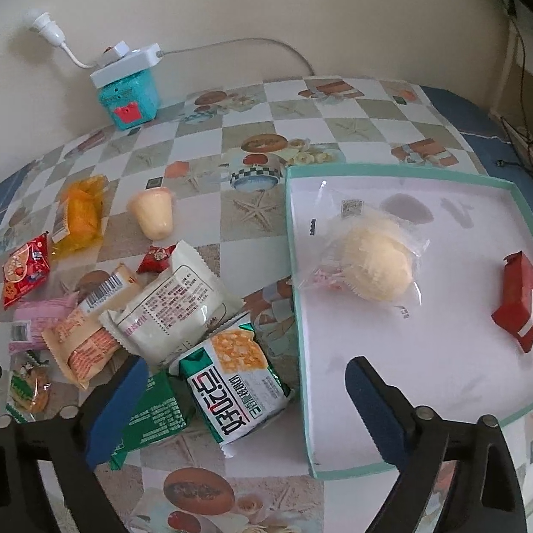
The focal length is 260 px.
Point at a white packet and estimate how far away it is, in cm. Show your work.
Location: (172, 307)
Edges: (130, 346), (213, 272)
Apparent span = √((213 − 130)² + (346 − 272)²) = 111 px
Real span ≈ 7.8 cm
Distance = focal length × real span ÷ apparent span = 260 × 7.8 ÷ 111 = 18.3 cm
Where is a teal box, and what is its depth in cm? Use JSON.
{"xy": [127, 93], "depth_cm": 28.8}
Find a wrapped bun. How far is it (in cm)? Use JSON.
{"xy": [373, 260], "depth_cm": 14.2}
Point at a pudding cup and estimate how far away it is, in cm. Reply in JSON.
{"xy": [153, 215], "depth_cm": 21.4}
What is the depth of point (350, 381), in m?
0.10
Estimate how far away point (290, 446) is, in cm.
14.8
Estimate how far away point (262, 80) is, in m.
0.35
